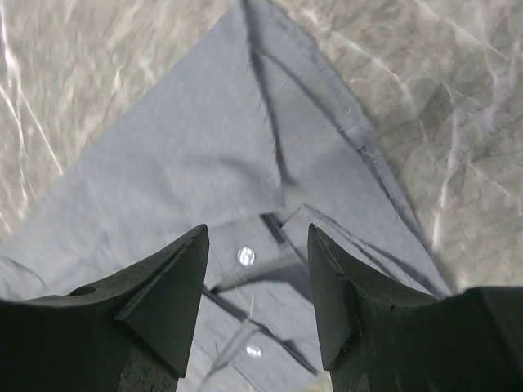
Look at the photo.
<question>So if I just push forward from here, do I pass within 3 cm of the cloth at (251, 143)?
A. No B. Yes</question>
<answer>B</answer>
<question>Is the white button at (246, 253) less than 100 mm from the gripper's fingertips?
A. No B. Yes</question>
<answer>B</answer>
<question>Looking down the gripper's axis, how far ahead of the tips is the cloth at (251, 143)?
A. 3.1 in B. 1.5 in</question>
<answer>A</answer>
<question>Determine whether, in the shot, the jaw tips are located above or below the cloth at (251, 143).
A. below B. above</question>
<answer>A</answer>
